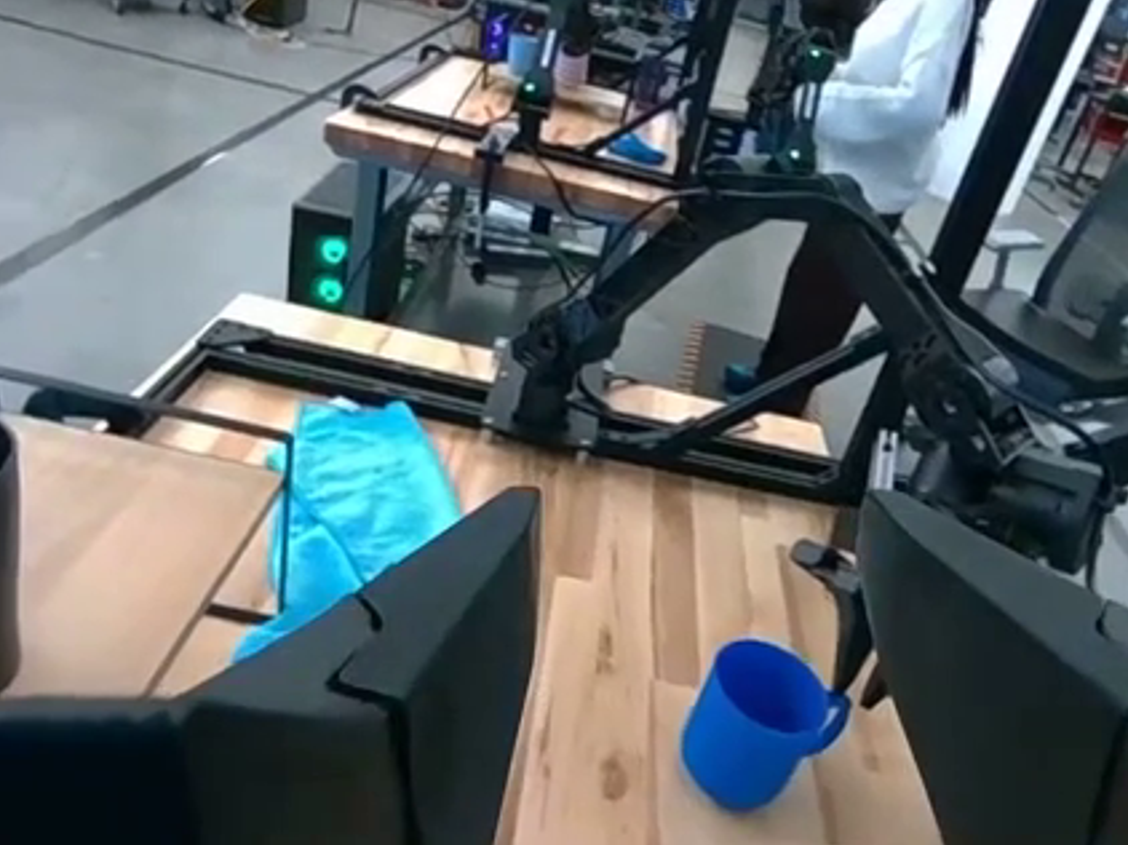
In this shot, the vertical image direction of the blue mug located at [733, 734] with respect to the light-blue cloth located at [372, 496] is down.
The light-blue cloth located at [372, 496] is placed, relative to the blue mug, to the left in this shot.
